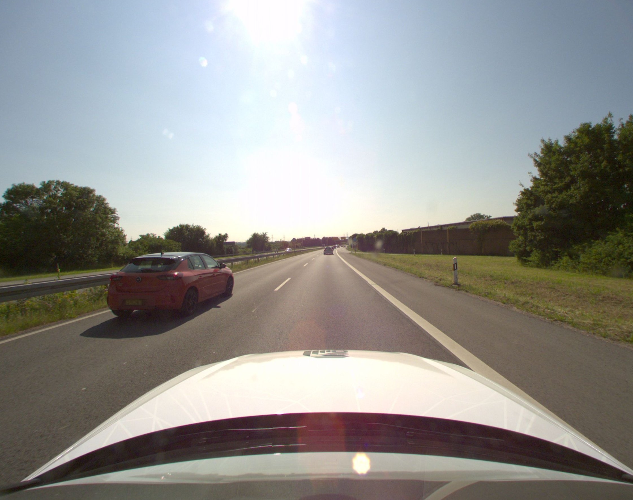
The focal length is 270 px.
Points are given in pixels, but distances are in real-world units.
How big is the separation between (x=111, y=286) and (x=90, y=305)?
379 mm

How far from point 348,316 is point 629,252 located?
1989 cm

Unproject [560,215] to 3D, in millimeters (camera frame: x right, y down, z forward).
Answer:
(18955, -2660, 20884)

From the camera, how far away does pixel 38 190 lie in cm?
2884

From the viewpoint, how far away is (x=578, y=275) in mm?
15977

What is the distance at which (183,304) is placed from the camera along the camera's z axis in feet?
19.6

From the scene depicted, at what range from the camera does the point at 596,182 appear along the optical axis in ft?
62.5

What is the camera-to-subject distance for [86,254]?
29.8 meters

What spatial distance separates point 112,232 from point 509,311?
37.2m

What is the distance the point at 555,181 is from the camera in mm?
22455

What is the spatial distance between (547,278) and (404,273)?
6.60m

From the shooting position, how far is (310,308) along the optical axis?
6.85 metres

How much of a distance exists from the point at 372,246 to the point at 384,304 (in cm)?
6696

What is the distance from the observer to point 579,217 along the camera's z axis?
66.1 ft

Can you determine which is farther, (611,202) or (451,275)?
(611,202)

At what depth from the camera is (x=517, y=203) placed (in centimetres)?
2555

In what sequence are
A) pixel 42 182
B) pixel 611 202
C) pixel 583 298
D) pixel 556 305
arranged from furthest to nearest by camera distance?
pixel 42 182
pixel 611 202
pixel 583 298
pixel 556 305

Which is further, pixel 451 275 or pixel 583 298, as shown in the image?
pixel 451 275

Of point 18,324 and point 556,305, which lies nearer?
point 18,324

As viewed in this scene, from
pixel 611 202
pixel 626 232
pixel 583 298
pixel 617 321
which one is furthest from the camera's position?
pixel 611 202

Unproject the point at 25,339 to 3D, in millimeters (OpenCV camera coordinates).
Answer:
(-4850, 1474, 4704)

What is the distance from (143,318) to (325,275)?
10.2 m

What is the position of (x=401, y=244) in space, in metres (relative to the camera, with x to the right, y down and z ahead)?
(18.51, -1.14, 59.32)
